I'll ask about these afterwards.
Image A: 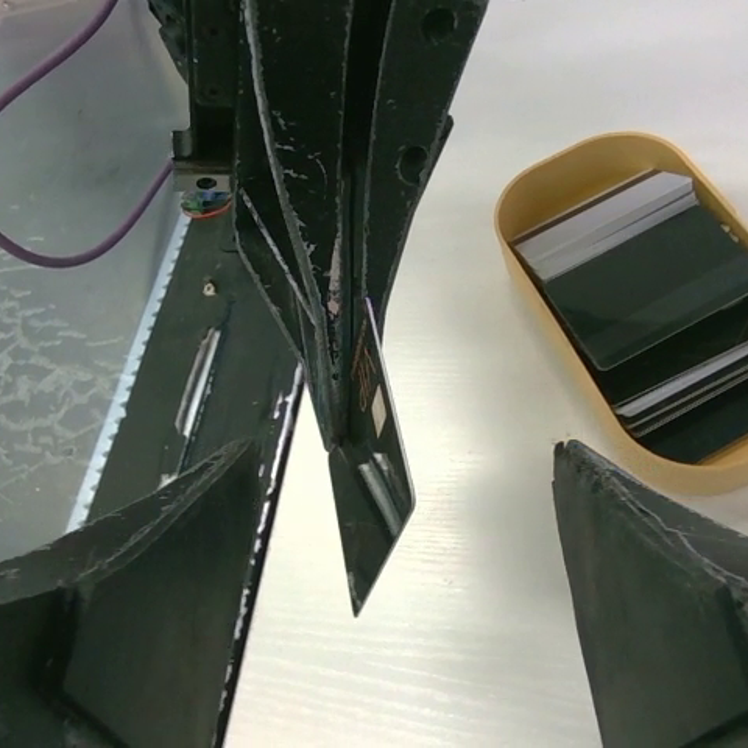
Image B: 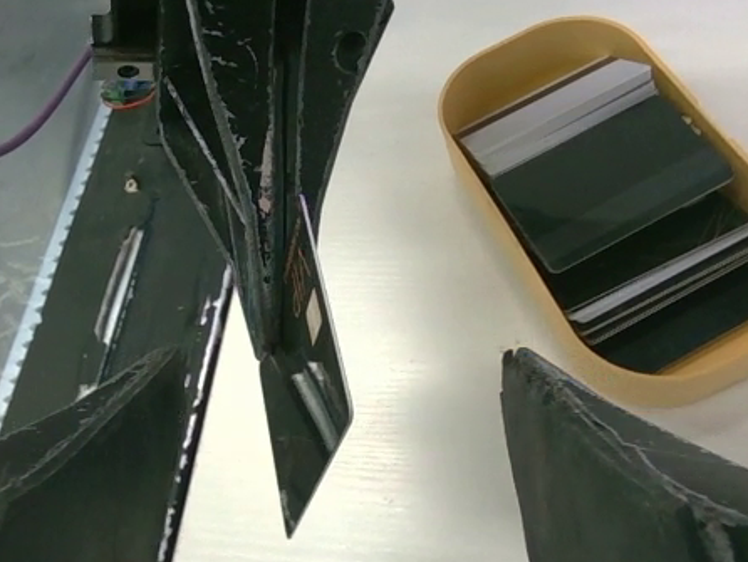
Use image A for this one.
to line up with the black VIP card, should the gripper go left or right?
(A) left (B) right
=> B
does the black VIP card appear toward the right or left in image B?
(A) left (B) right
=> B
